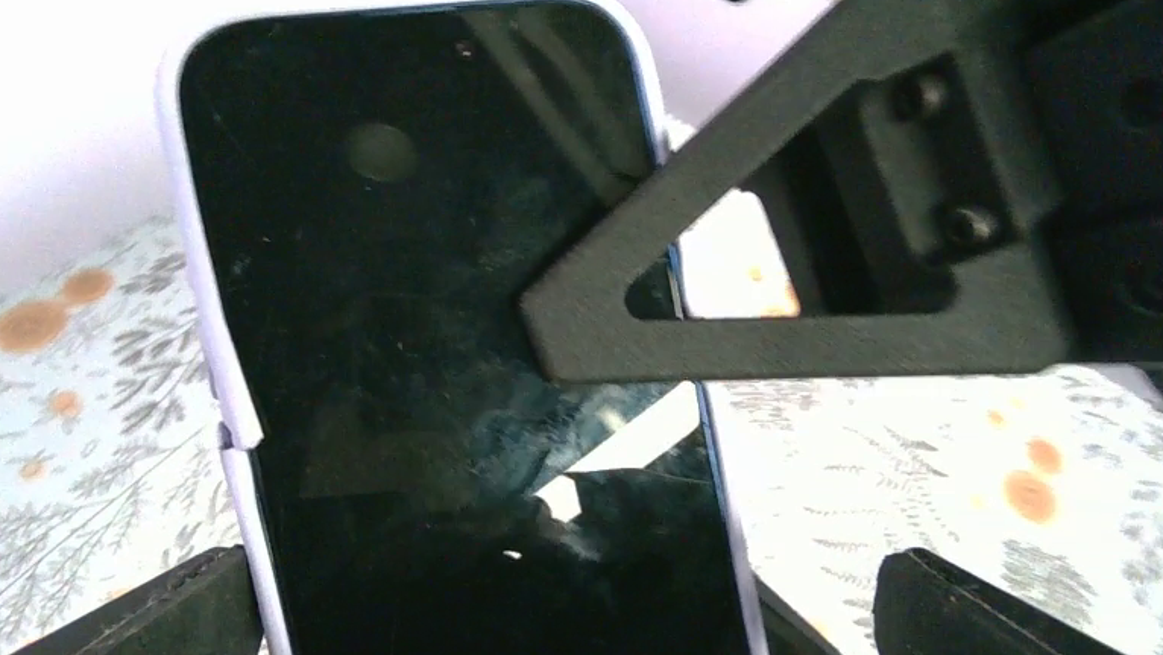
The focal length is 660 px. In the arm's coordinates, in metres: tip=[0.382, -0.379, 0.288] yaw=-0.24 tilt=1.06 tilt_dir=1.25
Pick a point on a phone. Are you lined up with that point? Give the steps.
Phone: at (489, 514)
Going straight down, the gripper lands at: (564, 595)
Error right in the picture ≈ -0.013 m
Error up in the picture ≈ 0.009 m
Picture right, in the arm's axes = (cos(yaw), sin(yaw)) = (cos(-0.24), sin(-0.24)) = (0.971, -0.238)
Picture up, in the arm's axes = (-sin(yaw), cos(yaw)) = (0.238, 0.971)
Move = error right × picture right + error up × picture up = -0.013 × (0.971, -0.238) + 0.009 × (0.238, 0.971) = (-0.010, 0.012) m
New position = tip + move = (0.382, -0.379) + (-0.010, 0.012) = (0.372, -0.367) m
Length of the move = √((-0.010)² + 0.012²) = 0.016 m
Lined up (within 0.02 m)? 0.016 < 0.02, so yes
